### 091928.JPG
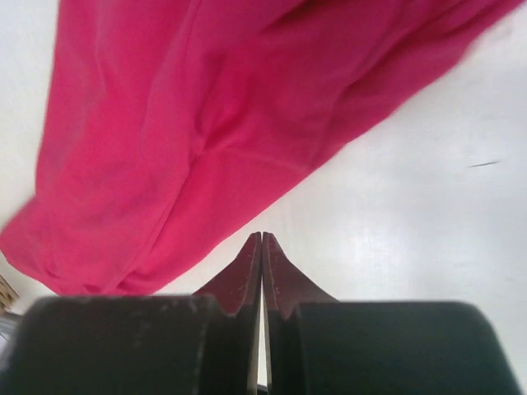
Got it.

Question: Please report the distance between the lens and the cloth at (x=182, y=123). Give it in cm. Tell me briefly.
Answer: About 20.8 cm from the camera.

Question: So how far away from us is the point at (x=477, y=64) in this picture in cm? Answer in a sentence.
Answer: Its depth is about 15.0 cm.

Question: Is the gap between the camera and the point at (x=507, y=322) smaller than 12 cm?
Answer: No.

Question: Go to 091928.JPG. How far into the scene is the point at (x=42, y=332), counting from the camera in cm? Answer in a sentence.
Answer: Its depth is about 3.1 cm.

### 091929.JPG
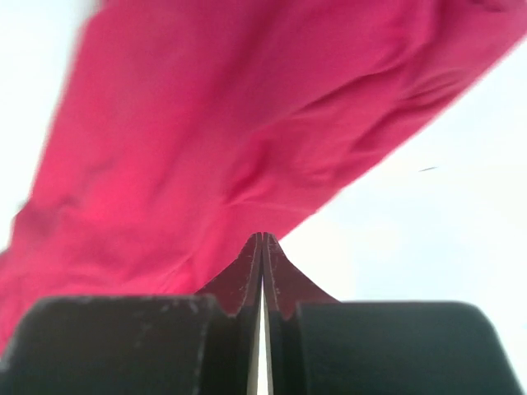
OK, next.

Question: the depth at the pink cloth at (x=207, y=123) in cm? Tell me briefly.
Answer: Somewhere near 20.2 cm.

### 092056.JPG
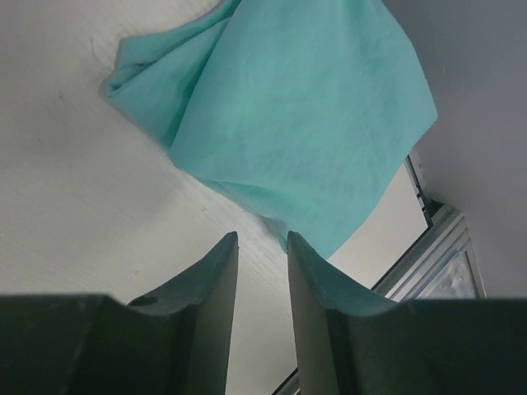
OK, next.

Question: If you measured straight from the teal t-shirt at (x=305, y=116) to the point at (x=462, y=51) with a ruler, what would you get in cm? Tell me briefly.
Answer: approx 16.3 cm

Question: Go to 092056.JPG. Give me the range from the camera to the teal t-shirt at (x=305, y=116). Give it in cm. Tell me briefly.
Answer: Maybe 21.6 cm.

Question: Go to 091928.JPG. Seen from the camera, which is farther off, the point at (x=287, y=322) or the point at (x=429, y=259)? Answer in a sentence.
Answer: It would be the point at (x=429, y=259).

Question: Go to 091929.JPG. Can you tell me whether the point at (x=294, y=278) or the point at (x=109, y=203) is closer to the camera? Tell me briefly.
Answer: The point at (x=294, y=278), I think.

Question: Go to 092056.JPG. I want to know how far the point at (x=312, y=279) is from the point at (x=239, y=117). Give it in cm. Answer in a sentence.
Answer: The distance is about 12.8 cm.

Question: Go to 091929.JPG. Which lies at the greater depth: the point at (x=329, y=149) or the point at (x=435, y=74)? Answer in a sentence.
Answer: The point at (x=329, y=149) is more distant.

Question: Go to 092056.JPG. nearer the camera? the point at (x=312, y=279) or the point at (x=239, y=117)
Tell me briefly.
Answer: The point at (x=312, y=279), by the look of it.

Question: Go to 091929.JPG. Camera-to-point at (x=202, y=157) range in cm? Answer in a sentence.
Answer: It's about 21.4 cm away.

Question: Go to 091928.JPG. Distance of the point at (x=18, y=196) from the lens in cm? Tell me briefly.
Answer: Depth: 35.7 cm.

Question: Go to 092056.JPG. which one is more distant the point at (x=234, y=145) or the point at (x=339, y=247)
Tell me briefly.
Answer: The point at (x=339, y=247), I'd say.

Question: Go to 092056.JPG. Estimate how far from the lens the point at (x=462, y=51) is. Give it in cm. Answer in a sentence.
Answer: I'd estimate 26.7 cm.

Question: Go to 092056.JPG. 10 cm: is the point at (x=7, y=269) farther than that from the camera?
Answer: Yes.

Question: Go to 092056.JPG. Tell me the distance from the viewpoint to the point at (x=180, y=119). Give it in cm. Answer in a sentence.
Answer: That's 19.8 cm.

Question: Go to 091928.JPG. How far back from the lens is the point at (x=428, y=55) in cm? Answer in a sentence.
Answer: The depth is 15.4 cm.

